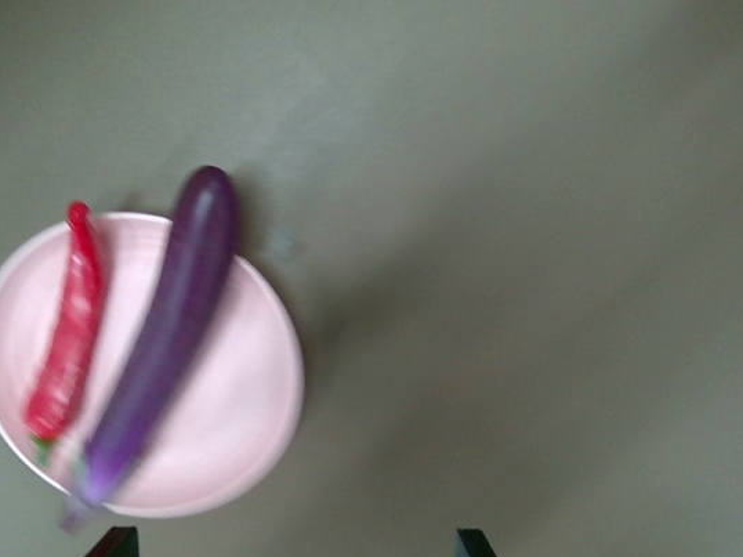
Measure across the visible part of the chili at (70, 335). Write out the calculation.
Real size ~ 2.7 cm
Endpoints: (52, 331), (96, 341)
Size in the image = sqrt((96 - 52)**2 + (341 - 331)**2) = 45 px
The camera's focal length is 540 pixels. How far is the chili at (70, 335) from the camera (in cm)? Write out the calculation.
Distance = focal length * real size / size in the image = 540 * 2.7 / 45 = 32.4 cm
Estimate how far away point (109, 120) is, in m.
0.319
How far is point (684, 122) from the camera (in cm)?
33.2
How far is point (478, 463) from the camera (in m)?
0.393
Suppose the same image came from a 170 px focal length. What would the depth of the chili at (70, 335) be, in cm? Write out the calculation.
Distance = focal length * real size / size in the image = 170 * 2.7 / 45 = 10.2 cm
